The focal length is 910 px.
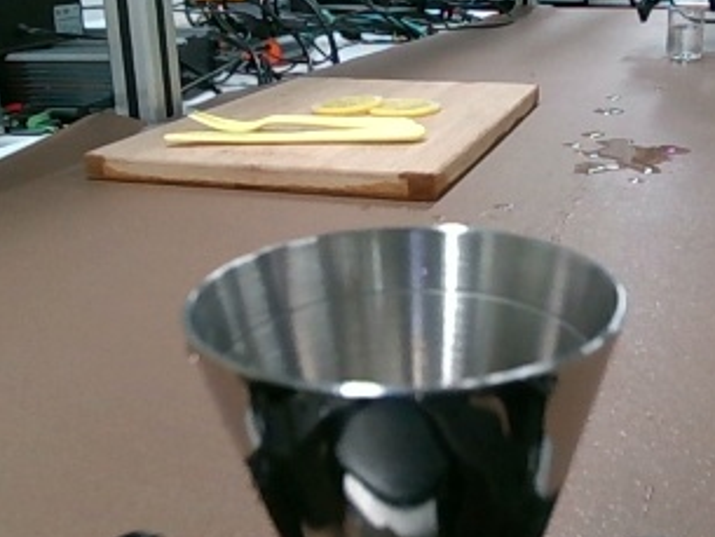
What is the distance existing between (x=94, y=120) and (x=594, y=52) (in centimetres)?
68.2

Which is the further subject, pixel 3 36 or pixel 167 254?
pixel 3 36

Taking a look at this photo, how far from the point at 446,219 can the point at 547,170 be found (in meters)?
0.125

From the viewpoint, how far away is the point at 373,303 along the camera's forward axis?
0.118 m

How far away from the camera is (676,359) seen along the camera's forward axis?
0.329 m

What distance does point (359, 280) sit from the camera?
0.388 feet

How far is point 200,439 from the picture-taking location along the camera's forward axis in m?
0.298

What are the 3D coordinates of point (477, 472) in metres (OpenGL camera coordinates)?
(0.012, -0.020, -0.090)

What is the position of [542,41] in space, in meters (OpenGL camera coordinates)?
(0.264, 0.324, -1.262)

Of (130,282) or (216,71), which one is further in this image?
(216,71)

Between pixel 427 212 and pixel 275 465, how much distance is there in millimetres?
429

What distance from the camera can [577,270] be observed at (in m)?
0.105

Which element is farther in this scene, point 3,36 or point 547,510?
point 3,36

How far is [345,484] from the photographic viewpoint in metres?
0.090

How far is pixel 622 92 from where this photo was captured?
2.793 feet

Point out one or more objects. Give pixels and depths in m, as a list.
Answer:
- steel jigger (402, 449): 0.087 m

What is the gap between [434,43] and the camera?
125.9 centimetres

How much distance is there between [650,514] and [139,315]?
0.233 m
